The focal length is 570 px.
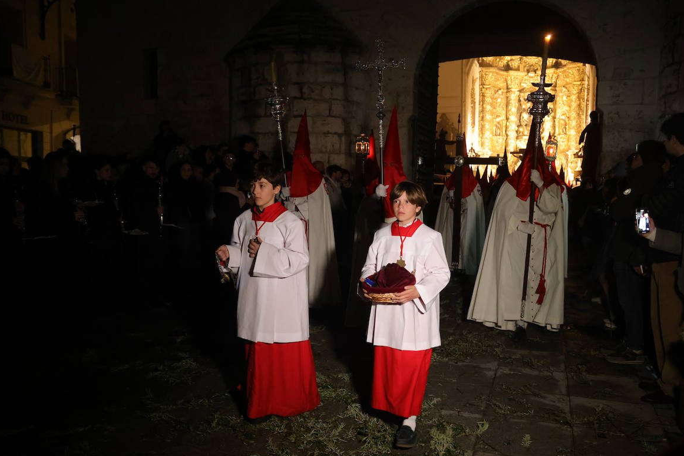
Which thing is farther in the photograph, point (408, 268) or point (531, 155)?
point (531, 155)

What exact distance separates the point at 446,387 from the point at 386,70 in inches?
334

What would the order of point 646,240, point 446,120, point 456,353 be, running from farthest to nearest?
point 446,120
point 456,353
point 646,240

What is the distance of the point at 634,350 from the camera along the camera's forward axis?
5253 millimetres

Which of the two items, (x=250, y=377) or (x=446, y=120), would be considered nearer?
(x=250, y=377)

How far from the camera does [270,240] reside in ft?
12.7

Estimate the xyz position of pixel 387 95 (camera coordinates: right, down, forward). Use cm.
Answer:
(93, -273, 1173)

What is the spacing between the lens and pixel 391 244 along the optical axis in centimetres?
373

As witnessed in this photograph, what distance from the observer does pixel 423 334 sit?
11.7 feet

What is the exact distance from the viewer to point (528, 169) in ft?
20.0

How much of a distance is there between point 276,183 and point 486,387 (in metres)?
2.39

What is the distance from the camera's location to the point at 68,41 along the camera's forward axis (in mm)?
22788

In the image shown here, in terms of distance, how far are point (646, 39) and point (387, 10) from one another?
4.81 meters

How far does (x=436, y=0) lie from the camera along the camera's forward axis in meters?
11.4

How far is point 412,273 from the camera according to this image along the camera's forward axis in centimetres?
362

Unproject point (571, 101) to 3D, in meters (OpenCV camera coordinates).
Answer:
(10.08, -5.58, 25.23)

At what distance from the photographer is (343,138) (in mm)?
11170

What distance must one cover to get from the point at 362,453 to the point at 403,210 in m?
1.52

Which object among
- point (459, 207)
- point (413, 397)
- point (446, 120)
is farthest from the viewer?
point (446, 120)

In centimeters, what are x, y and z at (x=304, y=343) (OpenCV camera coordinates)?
(-26, 80, 394)

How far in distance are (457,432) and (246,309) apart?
1.63 metres

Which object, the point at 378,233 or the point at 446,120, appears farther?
the point at 446,120

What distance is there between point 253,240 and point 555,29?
12.6m
